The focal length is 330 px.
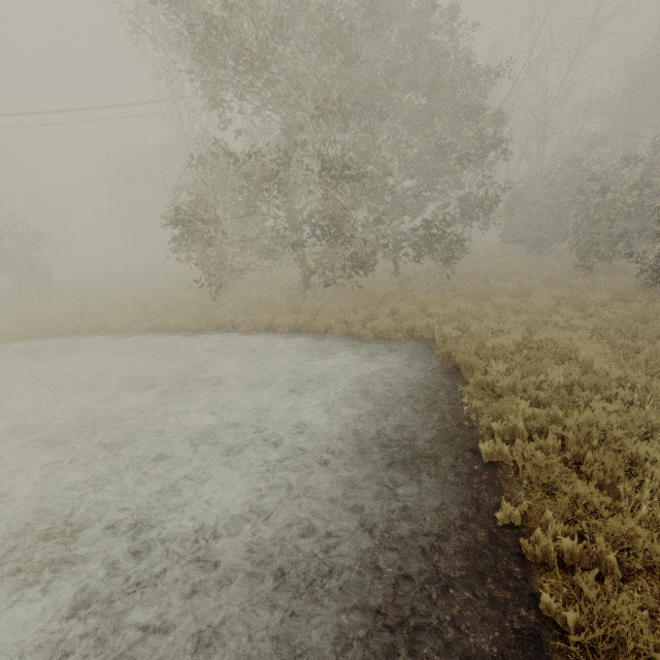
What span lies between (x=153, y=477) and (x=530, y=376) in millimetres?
7255

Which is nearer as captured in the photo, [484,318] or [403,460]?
[403,460]

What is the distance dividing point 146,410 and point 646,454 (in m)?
9.52

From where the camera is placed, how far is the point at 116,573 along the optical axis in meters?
4.07

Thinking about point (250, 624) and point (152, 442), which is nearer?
point (250, 624)

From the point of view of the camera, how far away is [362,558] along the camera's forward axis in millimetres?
3906

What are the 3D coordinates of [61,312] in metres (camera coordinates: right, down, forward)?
(-13.19, -0.84, 16.20)

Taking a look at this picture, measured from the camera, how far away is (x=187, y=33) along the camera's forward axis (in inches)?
324

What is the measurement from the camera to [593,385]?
620cm

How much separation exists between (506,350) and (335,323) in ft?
19.5

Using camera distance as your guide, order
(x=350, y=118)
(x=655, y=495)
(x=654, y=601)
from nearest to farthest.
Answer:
(x=654, y=601)
(x=655, y=495)
(x=350, y=118)

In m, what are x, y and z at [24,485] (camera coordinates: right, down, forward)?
(-5.46, 2.77, 5.89)

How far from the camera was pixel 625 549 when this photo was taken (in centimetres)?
360

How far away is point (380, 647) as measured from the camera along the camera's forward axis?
3.08 meters

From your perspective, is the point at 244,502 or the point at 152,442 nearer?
the point at 244,502

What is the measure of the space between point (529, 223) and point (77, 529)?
86.5 feet

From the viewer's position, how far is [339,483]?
507 centimetres

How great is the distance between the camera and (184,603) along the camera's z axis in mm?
3648

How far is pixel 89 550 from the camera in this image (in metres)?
4.44

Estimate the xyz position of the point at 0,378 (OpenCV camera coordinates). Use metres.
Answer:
(-10.88, 1.62, 10.90)

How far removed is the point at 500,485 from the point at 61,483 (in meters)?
7.28

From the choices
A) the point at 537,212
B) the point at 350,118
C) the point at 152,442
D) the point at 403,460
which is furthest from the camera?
the point at 537,212
